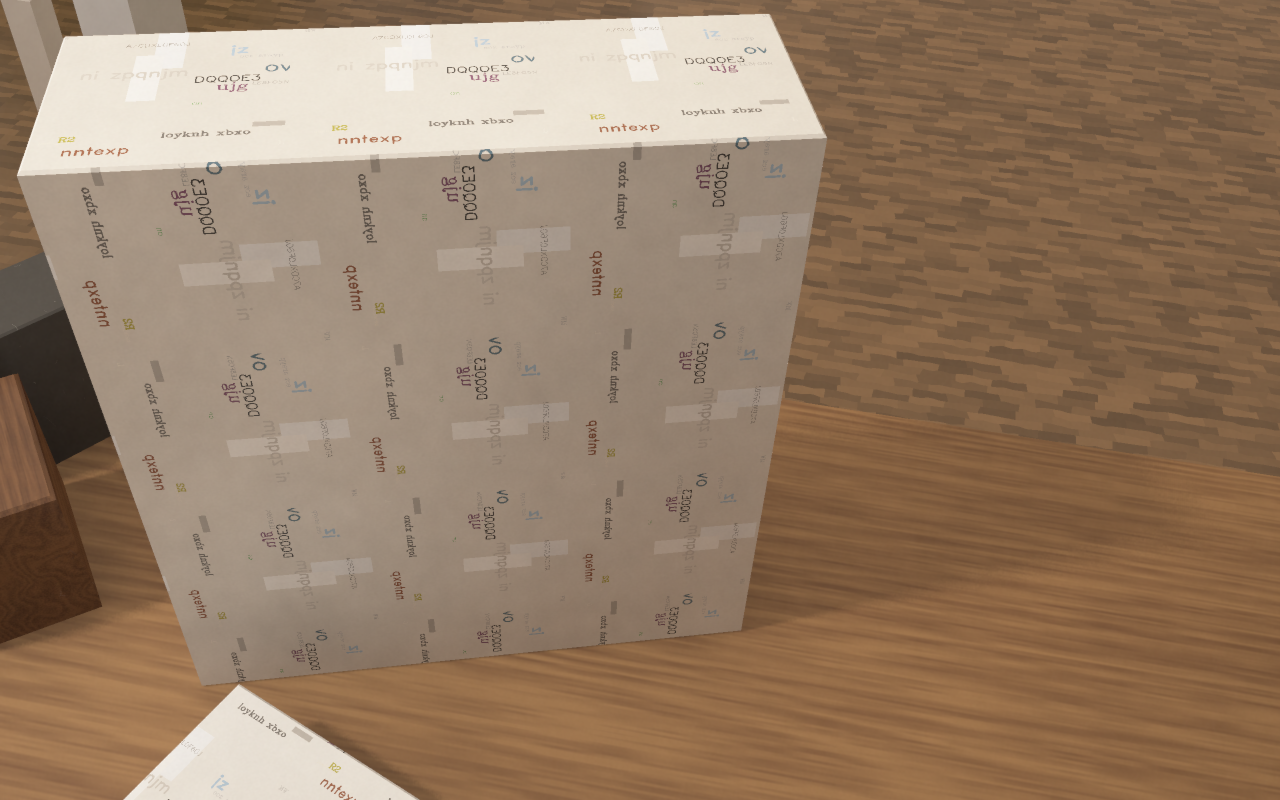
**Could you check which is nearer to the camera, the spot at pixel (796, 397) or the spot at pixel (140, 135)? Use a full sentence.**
Of the spot at pixel (140, 135) and the spot at pixel (796, 397), the one nearer the lens is the spot at pixel (140, 135).

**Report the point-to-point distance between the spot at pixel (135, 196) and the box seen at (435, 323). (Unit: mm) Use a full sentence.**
The distance separating the spot at pixel (135, 196) and the box seen at (435, 323) is roughly 78 mm.

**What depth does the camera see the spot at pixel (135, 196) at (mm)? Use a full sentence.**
The photo places the spot at pixel (135, 196) at a depth of 283 mm.

